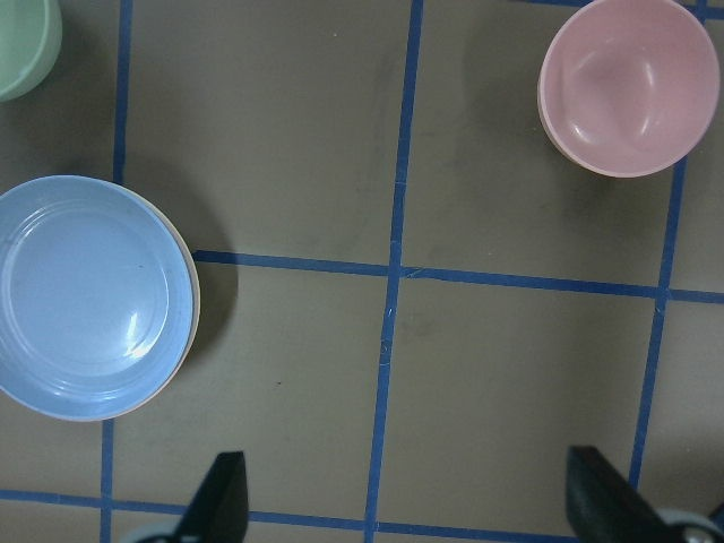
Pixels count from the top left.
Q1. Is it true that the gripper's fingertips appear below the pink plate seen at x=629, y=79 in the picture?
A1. yes

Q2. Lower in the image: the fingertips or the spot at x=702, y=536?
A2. the spot at x=702, y=536

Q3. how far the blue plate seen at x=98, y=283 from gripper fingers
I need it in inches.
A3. 15.2

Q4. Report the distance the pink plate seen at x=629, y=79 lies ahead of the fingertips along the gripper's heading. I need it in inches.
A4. 11.7

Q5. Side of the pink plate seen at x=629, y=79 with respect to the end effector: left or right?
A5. right

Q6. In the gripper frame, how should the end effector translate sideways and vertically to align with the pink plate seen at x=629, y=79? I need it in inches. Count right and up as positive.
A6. [8.1, 7.3]

